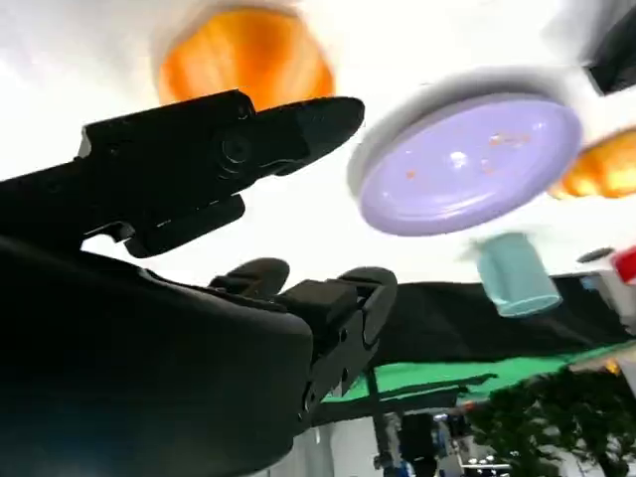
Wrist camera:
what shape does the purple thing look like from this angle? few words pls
a flat oval
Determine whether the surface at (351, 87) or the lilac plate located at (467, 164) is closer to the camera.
The surface at (351, 87)
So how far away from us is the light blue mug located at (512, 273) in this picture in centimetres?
Approximately 51.8 centimeters
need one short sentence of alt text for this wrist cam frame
A black robot gripper hovers over a white table with dishes and orange-brown items on it.
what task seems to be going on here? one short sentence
The robot seems to be handling food-like items and dishes on a table, though the exact goal isn't clear.
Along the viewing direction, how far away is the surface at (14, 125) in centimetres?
Approximately 25.3 centimeters
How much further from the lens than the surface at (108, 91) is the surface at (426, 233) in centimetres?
Approximately 19.2 centimeters
